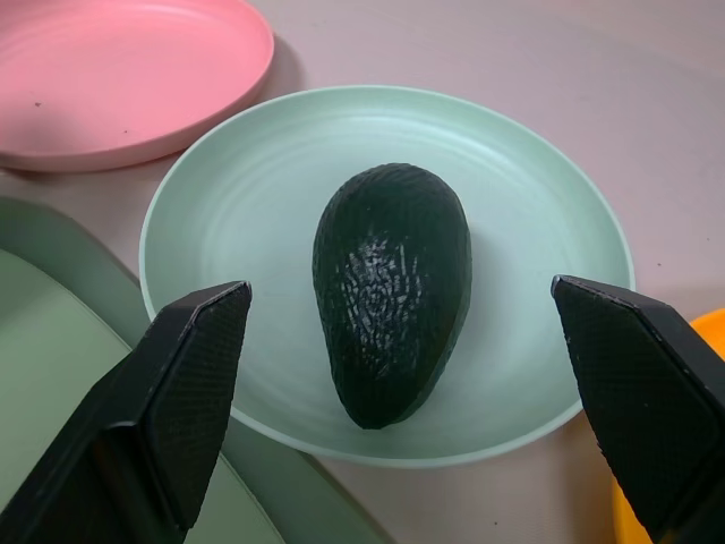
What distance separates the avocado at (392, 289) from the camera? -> 138 mm
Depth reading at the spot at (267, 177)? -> 222 mm
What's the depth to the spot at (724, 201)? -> 234 mm
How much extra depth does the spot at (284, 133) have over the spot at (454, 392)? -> 74 mm
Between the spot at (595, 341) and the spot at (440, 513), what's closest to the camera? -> the spot at (595, 341)
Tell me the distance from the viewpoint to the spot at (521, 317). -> 179 mm
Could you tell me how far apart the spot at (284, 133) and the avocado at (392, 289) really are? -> 131 mm
